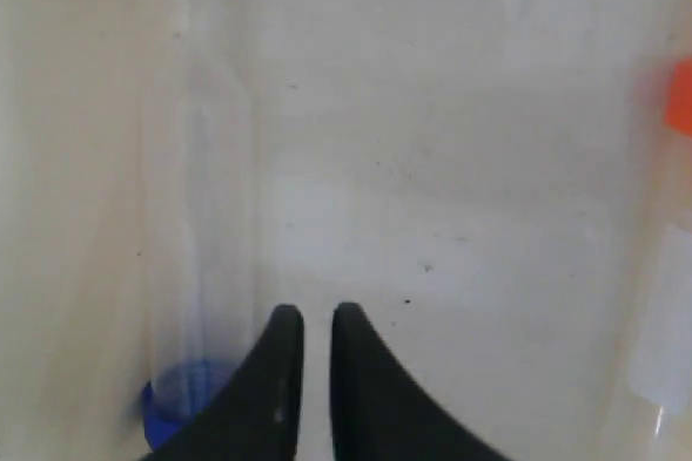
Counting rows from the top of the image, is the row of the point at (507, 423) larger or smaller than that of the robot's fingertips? Larger.
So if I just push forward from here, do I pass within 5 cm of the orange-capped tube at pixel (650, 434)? No
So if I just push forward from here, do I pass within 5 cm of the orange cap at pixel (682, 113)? No
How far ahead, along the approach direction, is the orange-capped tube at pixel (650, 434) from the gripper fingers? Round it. 0.02 m.
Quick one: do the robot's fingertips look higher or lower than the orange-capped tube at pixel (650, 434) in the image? Higher.
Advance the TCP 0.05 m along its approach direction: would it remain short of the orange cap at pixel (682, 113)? No
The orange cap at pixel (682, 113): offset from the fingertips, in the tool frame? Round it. 0.08 m to the right / 0.04 m up / 0.02 m forward.
